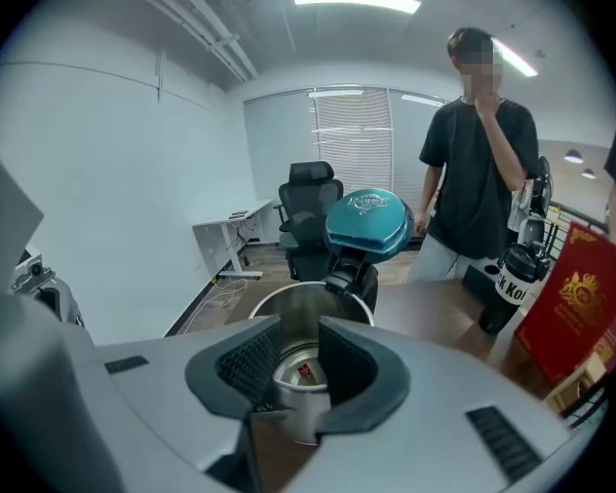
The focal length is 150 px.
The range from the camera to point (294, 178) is 114 cm.
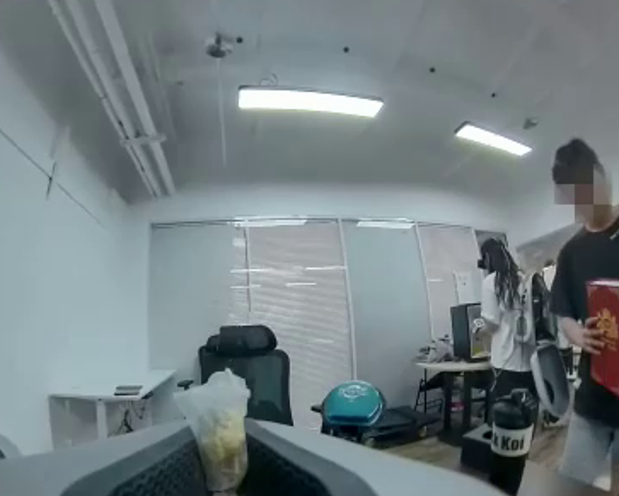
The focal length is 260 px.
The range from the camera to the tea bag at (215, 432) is 7 cm.
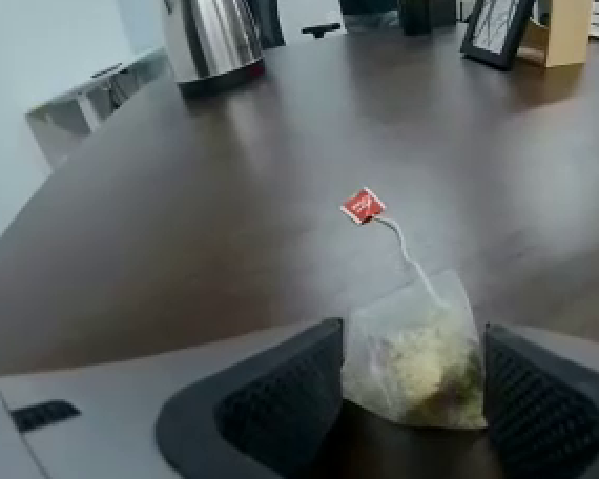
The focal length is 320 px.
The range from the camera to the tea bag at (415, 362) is 10 cm.
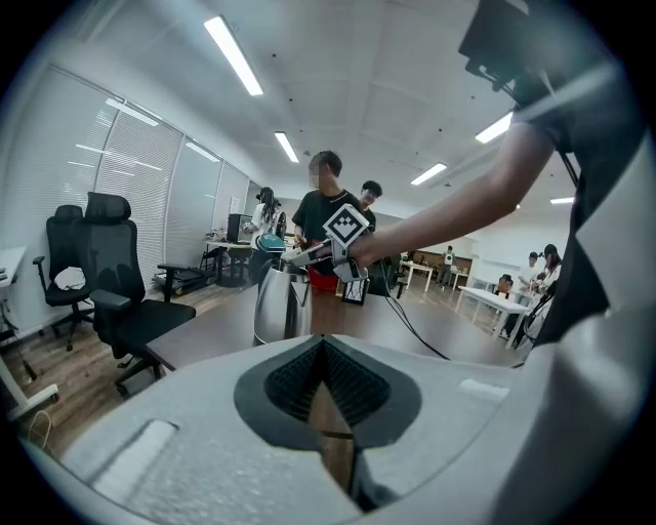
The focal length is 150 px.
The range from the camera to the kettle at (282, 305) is 33 cm.
